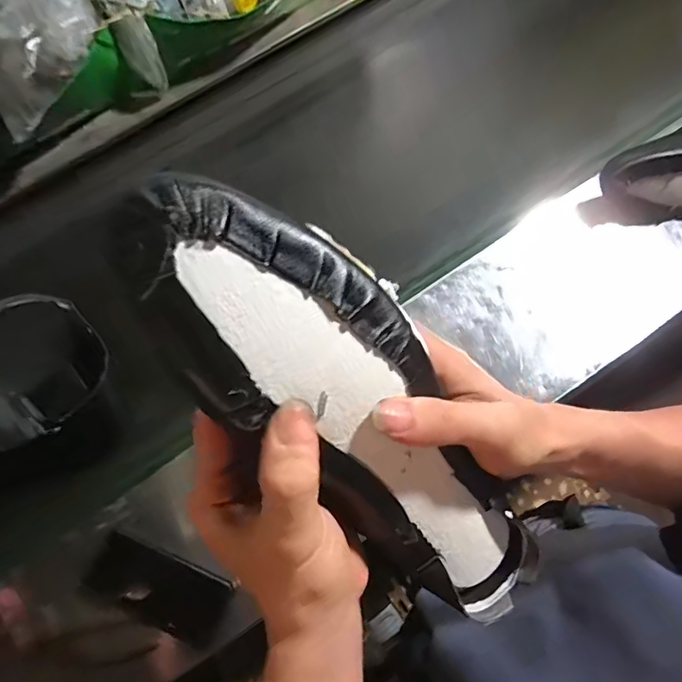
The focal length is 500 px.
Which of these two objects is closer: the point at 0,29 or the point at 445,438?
the point at 445,438

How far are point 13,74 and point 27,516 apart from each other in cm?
52.7

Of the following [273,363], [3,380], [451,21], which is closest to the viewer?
[273,363]

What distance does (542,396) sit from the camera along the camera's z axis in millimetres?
615

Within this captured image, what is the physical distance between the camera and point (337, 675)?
0.23m

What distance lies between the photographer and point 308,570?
207mm

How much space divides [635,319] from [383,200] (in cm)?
63.0

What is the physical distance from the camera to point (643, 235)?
678 mm

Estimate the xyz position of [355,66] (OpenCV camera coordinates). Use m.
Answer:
(0.039, -0.501, 0.996)

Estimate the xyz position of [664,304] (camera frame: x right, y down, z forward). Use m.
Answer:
(0.461, -0.051, 0.655)

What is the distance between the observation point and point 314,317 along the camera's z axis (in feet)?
0.69

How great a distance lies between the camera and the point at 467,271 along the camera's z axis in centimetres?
67.7

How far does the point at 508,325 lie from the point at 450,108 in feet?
3.28

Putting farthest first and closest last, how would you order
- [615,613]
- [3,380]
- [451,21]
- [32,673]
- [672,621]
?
[451,21] > [3,380] > [32,673] > [615,613] > [672,621]

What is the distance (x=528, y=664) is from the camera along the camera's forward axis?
274 millimetres

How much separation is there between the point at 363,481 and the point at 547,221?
594 mm

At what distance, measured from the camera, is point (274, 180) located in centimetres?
110.5

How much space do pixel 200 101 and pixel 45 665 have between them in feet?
2.96

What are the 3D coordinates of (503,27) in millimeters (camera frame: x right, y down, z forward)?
(411, -758, 1265)

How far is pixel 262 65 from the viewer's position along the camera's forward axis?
38.52 inches

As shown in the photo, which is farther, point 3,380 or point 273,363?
point 3,380

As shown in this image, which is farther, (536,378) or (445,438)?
(536,378)

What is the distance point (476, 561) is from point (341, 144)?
96.2cm
